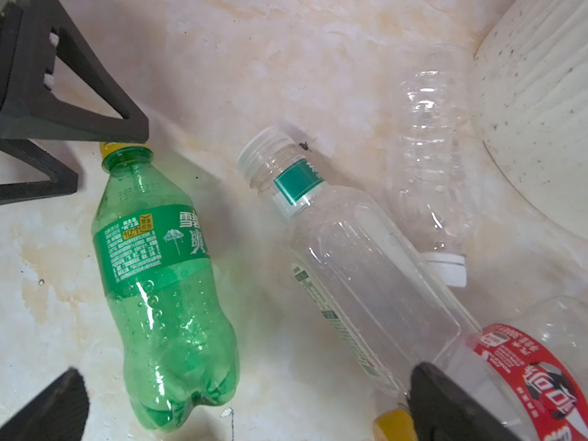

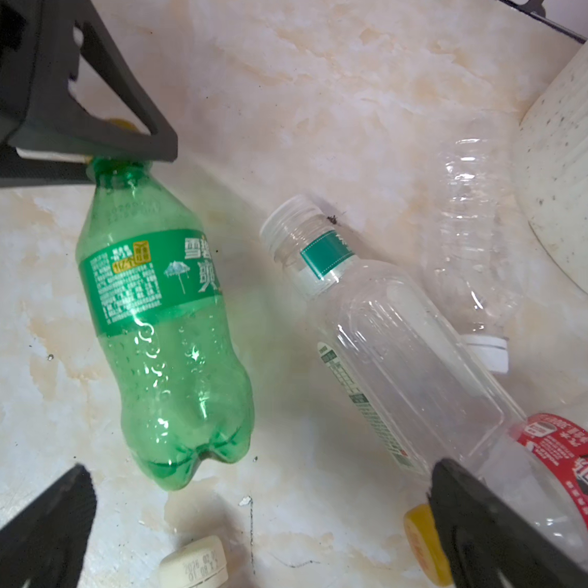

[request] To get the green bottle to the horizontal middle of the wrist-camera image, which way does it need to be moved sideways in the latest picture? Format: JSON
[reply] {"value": "right"}
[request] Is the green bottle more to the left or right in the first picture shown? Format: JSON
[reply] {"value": "left"}
